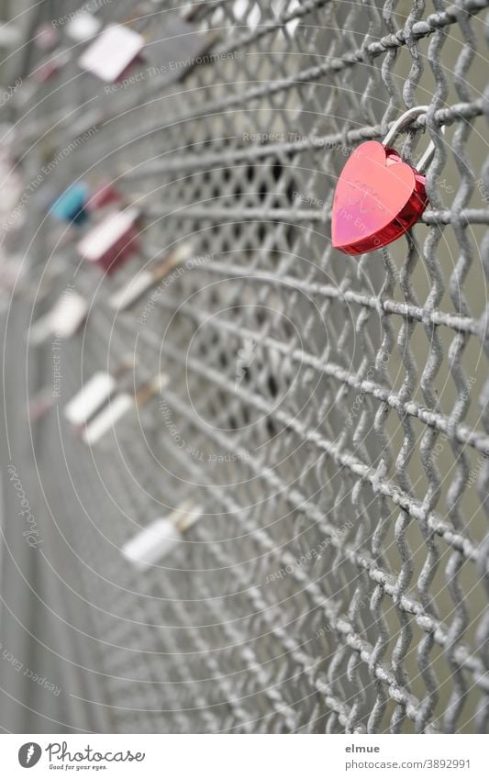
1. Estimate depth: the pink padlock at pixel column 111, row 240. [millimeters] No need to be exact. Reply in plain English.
The range from the camera to the pink padlock at pixel column 111, row 240 is 854 millimeters.
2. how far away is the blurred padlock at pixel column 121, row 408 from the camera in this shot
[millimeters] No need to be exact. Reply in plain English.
Measured from the camera, the blurred padlock at pixel column 121, row 408 is 905 millimeters away.
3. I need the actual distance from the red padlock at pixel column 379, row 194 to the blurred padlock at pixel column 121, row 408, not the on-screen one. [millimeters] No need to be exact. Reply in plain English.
As the crow flies, the red padlock at pixel column 379, row 194 to the blurred padlock at pixel column 121, row 408 is 454 millimeters.
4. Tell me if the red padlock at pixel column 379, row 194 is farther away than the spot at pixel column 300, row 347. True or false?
False.
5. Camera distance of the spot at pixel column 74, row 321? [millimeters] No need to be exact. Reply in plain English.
The distance from the camera to the spot at pixel column 74, row 321 is 1032 millimeters.
